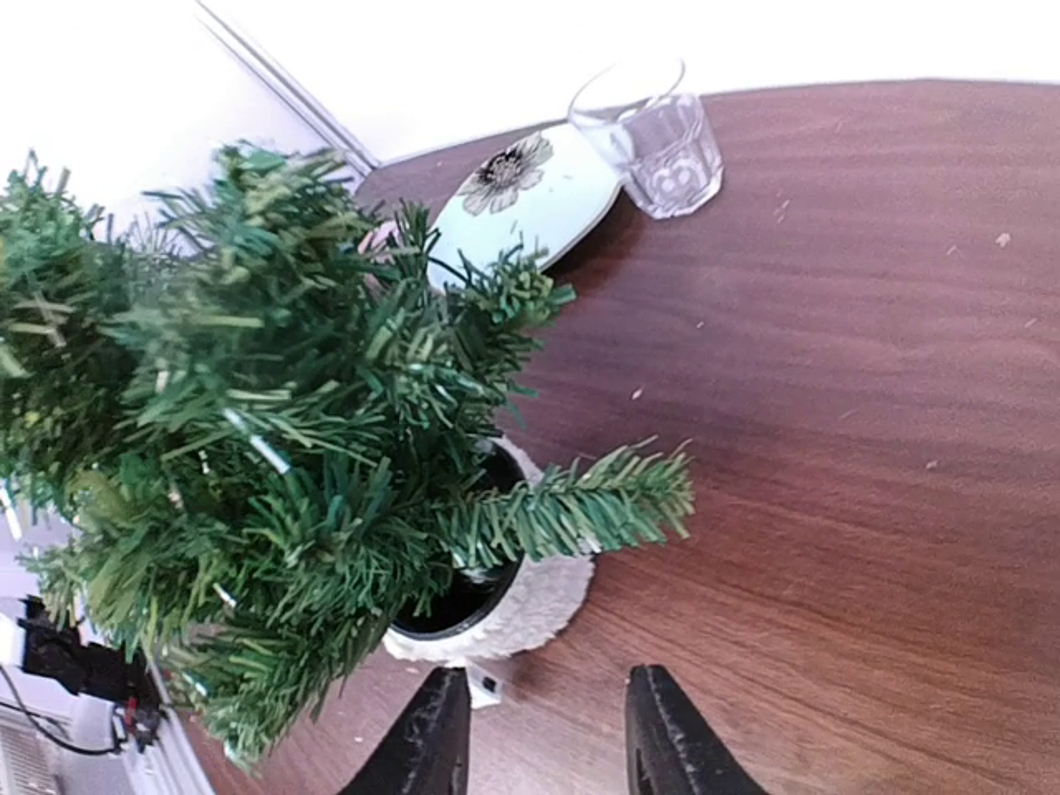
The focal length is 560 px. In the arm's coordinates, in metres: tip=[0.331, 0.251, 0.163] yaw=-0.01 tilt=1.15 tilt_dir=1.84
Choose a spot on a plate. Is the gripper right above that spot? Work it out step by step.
Plate: at (542, 191)
Going straight down, the gripper lands at: (744, 718)
Offset right in the picture ≈ -0.074 m
Offset up in the picture ≈ 0.399 m
Picture right, in the arm's axes = (cos(yaw), sin(yaw)) = (cos(-0.01), sin(-0.01)) = (1.000, -0.010)
Picture up, in the arm's axes = (-sin(yaw), cos(yaw)) = (0.010, 1.000)
Move = offset right × picture right + offset up × picture up = -0.074 × (1.000, -0.010) + 0.399 × (0.010, 1.000) = (-0.070, 0.400) m
Goal = tip + move = (0.331, 0.251) + (-0.070, 0.400) = (0.261, 0.651) m
Distance to move = √((-0.070)² + 0.400²) = 0.406 m
Lined up (within 0.02 m)? 0.406 ≥ 0.02, so no
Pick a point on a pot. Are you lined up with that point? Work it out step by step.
Pot: at (505, 611)
Going straight down, the gripper lands at: (744, 718)
Offset right in the picture ≈ -0.073 m
Offset up in the picture ≈ 0.049 m
Picture right, in the arm's axes = (cos(yaw), sin(yaw)) = (cos(-0.01), sin(-0.01)) = (1.000, -0.010)
Picture up, in the arm's axes = (-sin(yaw), cos(yaw)) = (0.010, 1.000)
Move = offset right × picture right + offset up × picture up = -0.073 × (1.000, -0.010) + 0.049 × (0.010, 1.000) = (-0.073, 0.050) m
Goal = tip + move = (0.331, 0.251) + (-0.073, 0.050) = (0.258, 0.301) m
Distance to move = √((-0.073)² + 0.050²) = 0.088 m
Lined up (within 0.02 m)? 0.088 ≥ 0.02, so no
